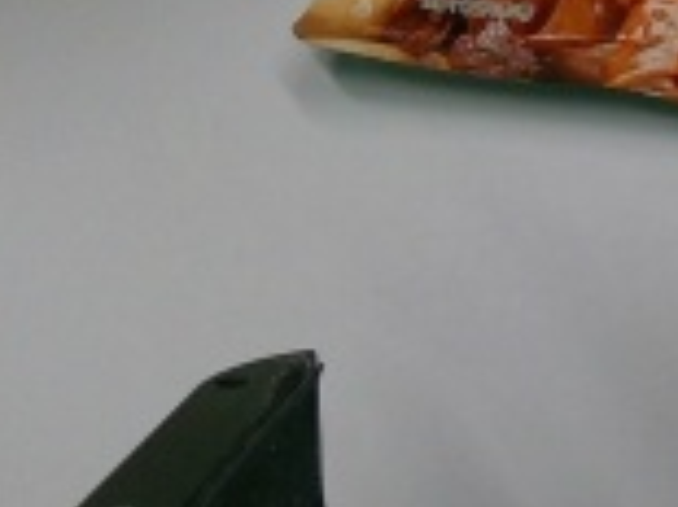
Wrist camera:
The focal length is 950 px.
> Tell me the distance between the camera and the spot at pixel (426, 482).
about 6.1 inches
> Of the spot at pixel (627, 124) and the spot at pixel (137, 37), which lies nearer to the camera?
the spot at pixel (627, 124)
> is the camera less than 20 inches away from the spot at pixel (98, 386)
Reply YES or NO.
YES
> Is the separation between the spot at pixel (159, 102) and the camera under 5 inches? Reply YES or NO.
NO
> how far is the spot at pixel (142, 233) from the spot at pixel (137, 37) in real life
about 2.5 inches
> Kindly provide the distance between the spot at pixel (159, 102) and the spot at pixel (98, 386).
about 2.9 inches
